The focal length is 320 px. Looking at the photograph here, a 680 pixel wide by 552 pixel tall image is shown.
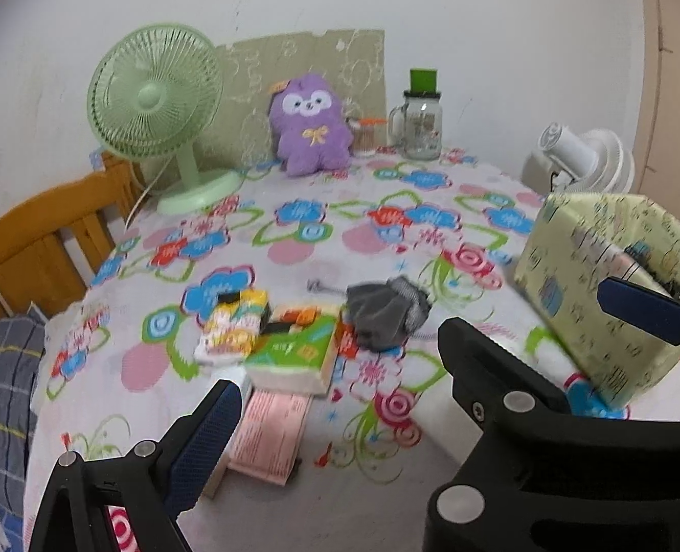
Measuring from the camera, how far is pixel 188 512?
0.450 feet

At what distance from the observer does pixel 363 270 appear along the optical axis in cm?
31.1

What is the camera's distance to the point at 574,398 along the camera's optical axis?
170mm

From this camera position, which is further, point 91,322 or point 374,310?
point 91,322

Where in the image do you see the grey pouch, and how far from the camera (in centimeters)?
[385,312], 21.6 centimeters

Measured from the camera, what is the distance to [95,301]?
31.8 cm

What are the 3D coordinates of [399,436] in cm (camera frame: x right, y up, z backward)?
(3.6, -9.9, -17.5)

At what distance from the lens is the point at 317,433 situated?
0.598 feet

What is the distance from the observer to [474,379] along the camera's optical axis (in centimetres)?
7.3

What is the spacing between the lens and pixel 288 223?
1.331ft

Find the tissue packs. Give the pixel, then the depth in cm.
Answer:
[267,342], 20.6 cm

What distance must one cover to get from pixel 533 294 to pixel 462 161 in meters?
0.433

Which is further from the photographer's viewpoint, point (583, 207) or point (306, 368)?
point (583, 207)

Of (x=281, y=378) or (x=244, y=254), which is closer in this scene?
(x=281, y=378)

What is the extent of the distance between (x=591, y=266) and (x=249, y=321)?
0.254 meters

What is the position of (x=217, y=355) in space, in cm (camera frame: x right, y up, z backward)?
(-8.9, -5.6, -21.0)

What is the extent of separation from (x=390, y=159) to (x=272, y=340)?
1.656 feet

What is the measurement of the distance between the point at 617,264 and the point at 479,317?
126mm

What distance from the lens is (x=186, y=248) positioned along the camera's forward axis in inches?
15.26
